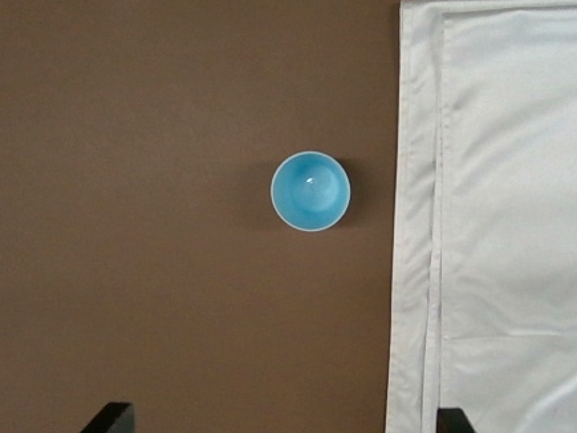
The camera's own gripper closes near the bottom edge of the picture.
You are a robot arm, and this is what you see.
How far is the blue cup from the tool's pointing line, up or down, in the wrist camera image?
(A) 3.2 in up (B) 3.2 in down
A
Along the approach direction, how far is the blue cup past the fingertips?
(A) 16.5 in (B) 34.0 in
A
